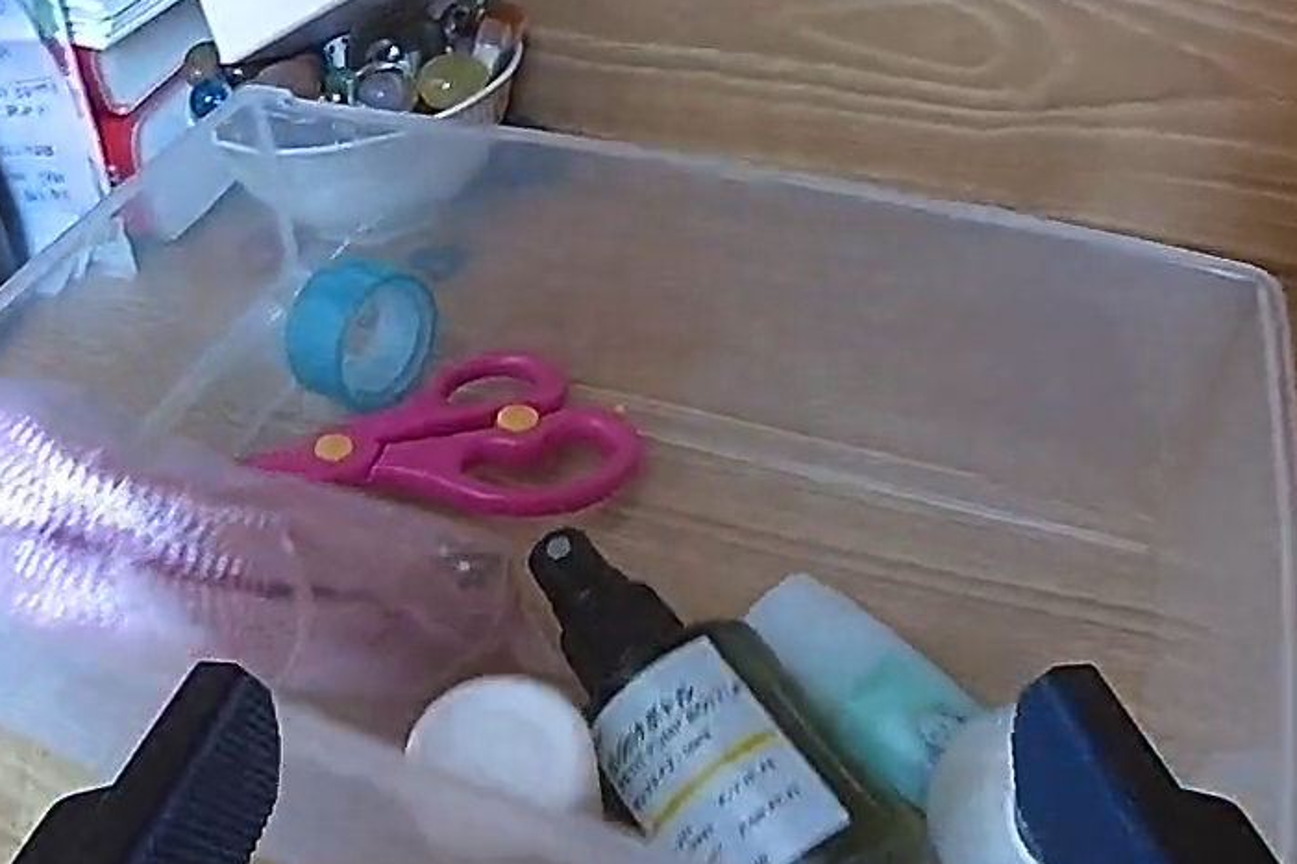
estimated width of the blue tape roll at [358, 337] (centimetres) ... 4
